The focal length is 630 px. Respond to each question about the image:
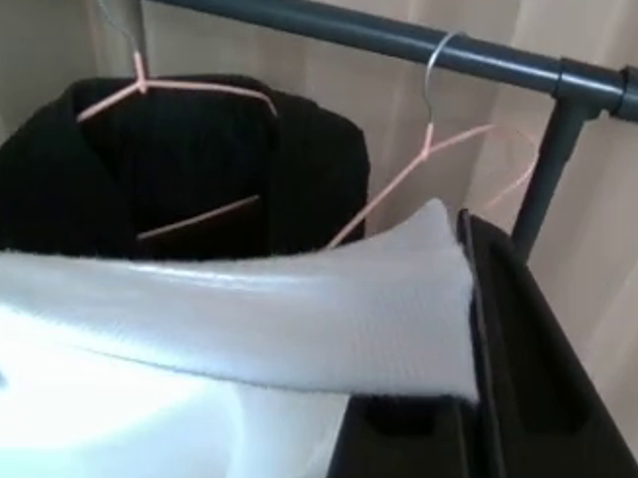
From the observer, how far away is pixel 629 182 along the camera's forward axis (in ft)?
2.29

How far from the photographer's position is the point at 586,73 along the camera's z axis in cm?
36.6

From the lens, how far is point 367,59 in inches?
28.19

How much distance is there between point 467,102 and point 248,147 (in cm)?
26.9

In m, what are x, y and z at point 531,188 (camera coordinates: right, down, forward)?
(0.150, -0.036, 0.428)

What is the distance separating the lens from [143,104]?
51.2cm

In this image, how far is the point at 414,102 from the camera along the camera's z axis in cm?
73.9

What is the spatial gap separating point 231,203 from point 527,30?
0.34 metres

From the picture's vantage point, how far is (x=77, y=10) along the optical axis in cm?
77.8

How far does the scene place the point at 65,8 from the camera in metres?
0.78

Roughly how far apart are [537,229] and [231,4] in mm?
255

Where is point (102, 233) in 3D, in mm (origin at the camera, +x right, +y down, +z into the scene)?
(-157, -4, 494)

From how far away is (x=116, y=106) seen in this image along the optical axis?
499 millimetres

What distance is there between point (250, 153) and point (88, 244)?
0.16 meters

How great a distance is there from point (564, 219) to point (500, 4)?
0.952 feet

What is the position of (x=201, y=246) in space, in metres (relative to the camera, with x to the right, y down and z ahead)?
(-0.102, 0.008, 0.591)

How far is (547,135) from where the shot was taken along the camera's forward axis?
40.0 cm
